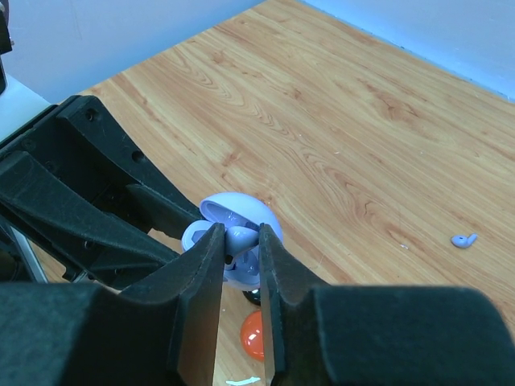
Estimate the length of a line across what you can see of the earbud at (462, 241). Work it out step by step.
Actual span ≈ 2.9 cm
Opposite edges: (451, 242), (475, 240)
Apparent span = √((475 - 451)² + (242 - 240)²) = 24 px
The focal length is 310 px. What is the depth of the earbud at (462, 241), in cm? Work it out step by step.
Distance from the camera = focal length · actual span / apparent span = 310 · 2.9 / 24 = 37.5 cm
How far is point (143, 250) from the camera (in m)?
0.162
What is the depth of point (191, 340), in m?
0.078
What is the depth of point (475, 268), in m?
0.364
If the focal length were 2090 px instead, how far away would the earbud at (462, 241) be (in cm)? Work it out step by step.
Distance from the camera = focal length · actual span / apparent span = 2090 · 2.9 / 24 = 252.5 cm
